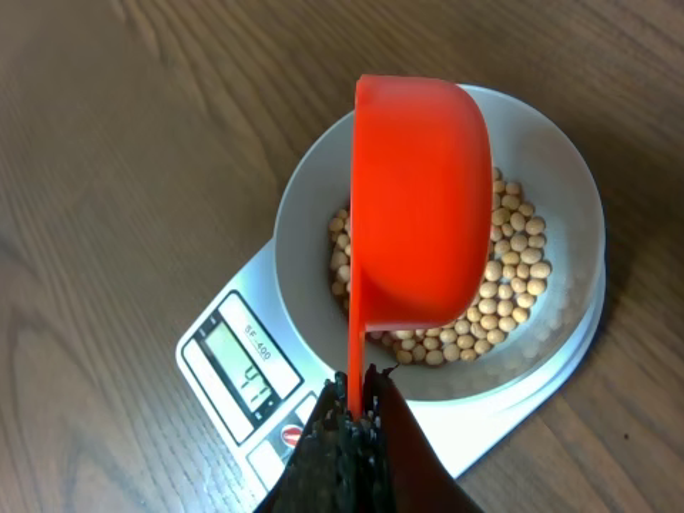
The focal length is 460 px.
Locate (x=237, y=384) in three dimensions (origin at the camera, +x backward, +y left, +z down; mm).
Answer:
(-255, 58, 70)

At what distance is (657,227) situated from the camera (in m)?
0.216

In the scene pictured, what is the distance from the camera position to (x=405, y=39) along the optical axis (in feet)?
0.928

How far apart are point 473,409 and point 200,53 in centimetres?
30.4

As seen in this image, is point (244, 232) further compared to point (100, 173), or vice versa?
point (100, 173)

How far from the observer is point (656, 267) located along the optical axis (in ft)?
0.697

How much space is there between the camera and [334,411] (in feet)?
0.264

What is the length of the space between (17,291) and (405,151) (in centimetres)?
37.5

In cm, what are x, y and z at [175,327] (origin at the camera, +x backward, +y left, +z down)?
(-29.8, 10.7, 4.5)

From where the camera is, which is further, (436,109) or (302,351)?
(302,351)

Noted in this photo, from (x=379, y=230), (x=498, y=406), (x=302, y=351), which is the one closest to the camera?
(x=379, y=230)

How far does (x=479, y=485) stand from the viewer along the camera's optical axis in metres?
0.220

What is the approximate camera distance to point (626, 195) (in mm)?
223

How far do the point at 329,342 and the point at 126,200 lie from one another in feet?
0.749

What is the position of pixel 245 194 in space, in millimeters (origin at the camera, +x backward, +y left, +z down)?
(-300, 62, -40)

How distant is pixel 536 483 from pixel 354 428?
0.180 m

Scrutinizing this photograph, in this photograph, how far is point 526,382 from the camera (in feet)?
0.615

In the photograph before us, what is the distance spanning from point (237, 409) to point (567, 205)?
0.193m

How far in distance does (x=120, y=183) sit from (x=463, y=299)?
1.032ft

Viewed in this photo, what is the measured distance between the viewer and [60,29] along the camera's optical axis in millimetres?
405

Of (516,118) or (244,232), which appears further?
(244,232)

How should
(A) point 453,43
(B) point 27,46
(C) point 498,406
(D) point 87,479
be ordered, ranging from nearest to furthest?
(C) point 498,406
(A) point 453,43
(D) point 87,479
(B) point 27,46

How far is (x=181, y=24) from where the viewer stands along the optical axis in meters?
0.353
